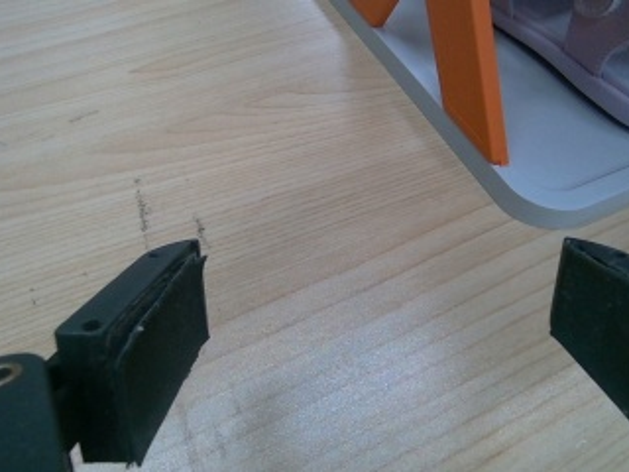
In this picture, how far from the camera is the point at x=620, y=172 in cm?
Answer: 16.2
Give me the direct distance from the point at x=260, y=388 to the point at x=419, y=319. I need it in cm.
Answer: 5.8
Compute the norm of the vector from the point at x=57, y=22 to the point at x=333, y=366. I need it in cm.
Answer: 26.8
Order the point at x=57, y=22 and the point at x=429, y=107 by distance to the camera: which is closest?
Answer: point at x=429, y=107
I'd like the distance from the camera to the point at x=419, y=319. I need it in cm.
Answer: 14.6
